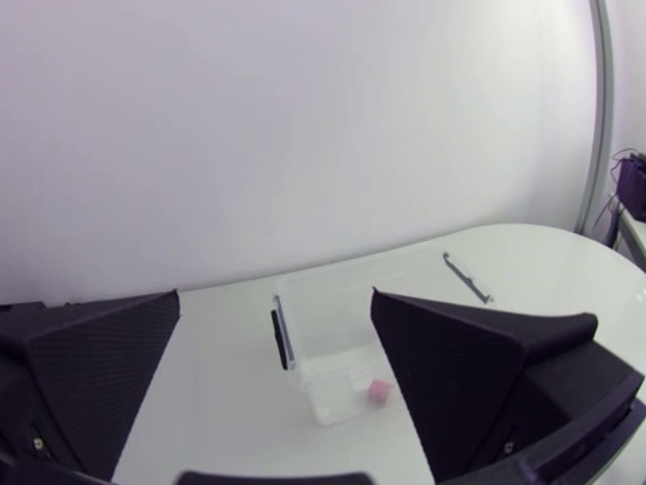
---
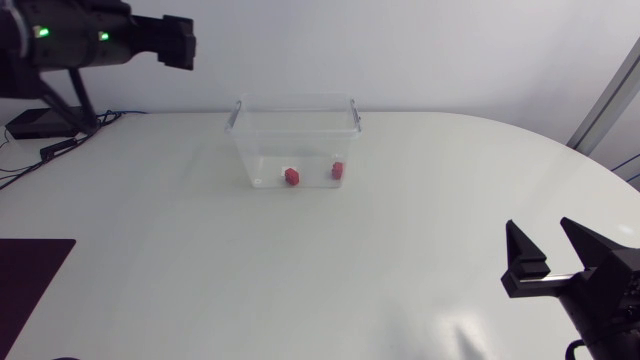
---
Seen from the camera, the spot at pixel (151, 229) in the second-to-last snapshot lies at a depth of 58 cm.
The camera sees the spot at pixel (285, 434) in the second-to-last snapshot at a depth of 39 cm.
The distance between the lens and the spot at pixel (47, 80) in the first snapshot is 34 cm.
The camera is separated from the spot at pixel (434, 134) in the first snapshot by 67 cm.
